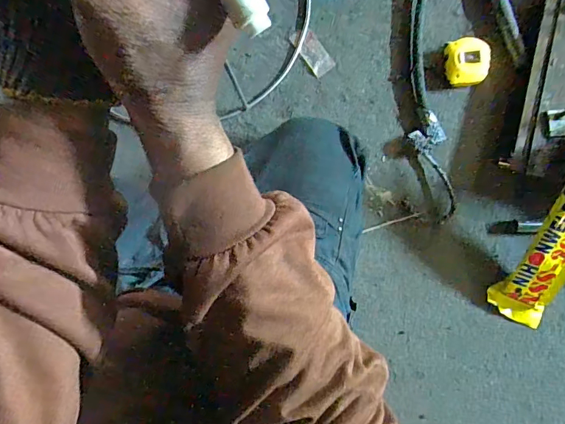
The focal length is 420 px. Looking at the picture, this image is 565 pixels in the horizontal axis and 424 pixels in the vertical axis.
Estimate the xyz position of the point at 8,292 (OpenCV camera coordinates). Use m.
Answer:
(-0.131, 0.039, 0.215)

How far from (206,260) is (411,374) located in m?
0.547

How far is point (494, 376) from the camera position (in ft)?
2.116

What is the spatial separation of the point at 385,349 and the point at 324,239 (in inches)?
11.18

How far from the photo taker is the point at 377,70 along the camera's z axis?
26.55 inches

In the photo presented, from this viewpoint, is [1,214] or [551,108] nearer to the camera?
[1,214]

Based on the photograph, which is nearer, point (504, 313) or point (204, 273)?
point (204, 273)

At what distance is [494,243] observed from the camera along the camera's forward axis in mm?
653

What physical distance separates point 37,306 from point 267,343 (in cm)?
11.9

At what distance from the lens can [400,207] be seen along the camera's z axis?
0.661 metres

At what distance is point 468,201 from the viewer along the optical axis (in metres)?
0.651

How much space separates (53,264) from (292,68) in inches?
21.27

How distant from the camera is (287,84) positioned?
2.224ft

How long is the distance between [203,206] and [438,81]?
0.580 meters

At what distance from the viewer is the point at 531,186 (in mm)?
622

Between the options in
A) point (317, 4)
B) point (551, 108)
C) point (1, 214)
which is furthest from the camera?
point (317, 4)

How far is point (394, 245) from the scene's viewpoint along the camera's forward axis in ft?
2.165

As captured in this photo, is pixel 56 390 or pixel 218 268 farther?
pixel 56 390

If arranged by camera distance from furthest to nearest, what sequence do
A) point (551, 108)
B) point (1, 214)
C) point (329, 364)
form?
point (551, 108) > point (329, 364) > point (1, 214)

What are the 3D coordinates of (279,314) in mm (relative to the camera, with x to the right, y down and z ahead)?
(-1, 54, 227)

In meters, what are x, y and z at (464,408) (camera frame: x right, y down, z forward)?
(0.287, 0.309, 0.646)

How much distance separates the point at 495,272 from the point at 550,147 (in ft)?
0.673

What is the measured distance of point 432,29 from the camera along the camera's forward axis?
2.160 ft
